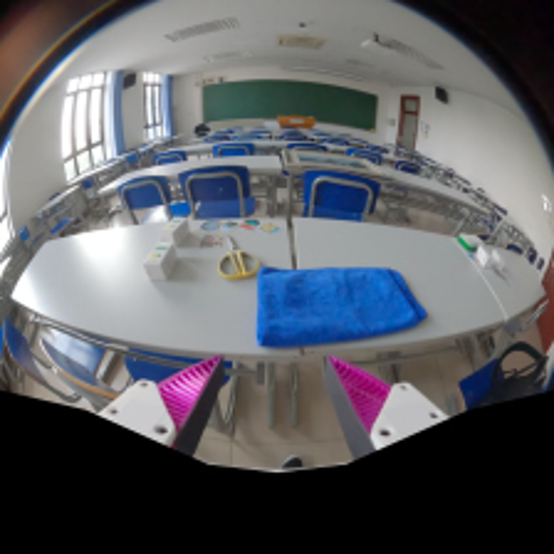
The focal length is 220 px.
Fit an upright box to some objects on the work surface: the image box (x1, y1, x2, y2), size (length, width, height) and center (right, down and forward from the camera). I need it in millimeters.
blue towel: [257, 267, 428, 346], [290, 145, 25], [114, 41, 351] mm

